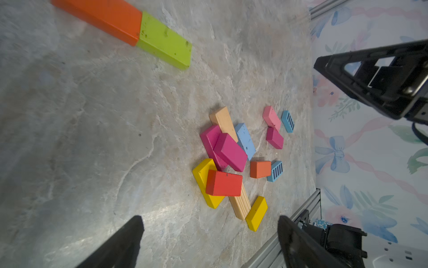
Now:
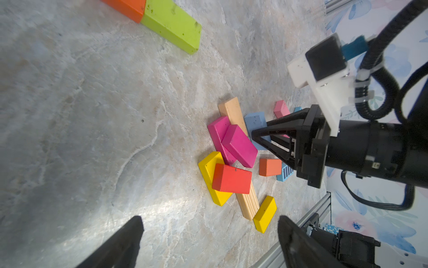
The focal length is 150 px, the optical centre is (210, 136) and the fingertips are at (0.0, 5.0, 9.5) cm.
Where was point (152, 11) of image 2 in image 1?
[146, 35]
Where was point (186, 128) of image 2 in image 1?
[180, 139]
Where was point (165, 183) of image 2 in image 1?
[162, 190]
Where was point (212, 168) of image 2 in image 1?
[205, 174]
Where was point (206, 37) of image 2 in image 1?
[197, 53]
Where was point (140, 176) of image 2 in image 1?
[139, 186]
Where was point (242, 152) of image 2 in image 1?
[233, 158]
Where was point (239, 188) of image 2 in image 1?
[230, 192]
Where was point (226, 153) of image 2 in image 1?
[218, 160]
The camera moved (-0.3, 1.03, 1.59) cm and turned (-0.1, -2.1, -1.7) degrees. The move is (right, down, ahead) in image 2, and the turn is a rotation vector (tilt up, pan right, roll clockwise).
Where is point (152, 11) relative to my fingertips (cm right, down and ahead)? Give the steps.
Same point in image 1: (146, 35)
Lens distortion: small
Corrected for the turn = (146, 35) rotated by (0.1, 2.1, 1.7) degrees = (155, 34)
Shift in y = 34 - 11 = 23 px
Pixels from centre = 34 - 136 = -102 px
Depth = (focal length * move down - pixels from centre * move ahead) / shift = (150 * 1.03 - (-102) * 1.59) / 23 = (154.5 - (-162.18)) / 23 = 316.68 / 23 = 13.8 cm
Right of the camera ≈ -5.4 cm
Down from the camera ≈ -10.8 cm
From the fingertips = (right, down, depth) - fingertips = (-5.4, -10.8, 13.8) - (0.0, 5.0, 9.5) = (-5.4, -15.8, 4.3) cm
Between the fingers? no
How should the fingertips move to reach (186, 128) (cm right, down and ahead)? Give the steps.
Same point in image 1: (180, 139)
Lens distortion: small, but non-square pixels can throw off triangulation
Depth ≈ 17.8 cm
Right of the camera = (x - centre x) * depth / focal length = (186 - 210) * 17.8 / 150 = -2.8 cm
Down from the camera = (y - centre y) * depth / focal length = (128 - 136) * 17.8 / 150 = -0.9 cm
From the fingertips = (right, down, depth) - fingertips = (-2.8, -0.9, 17.8) - (0.0, 5.0, 9.5) = (-2.8, -5.9, 8.3) cm
Between the fingers? no
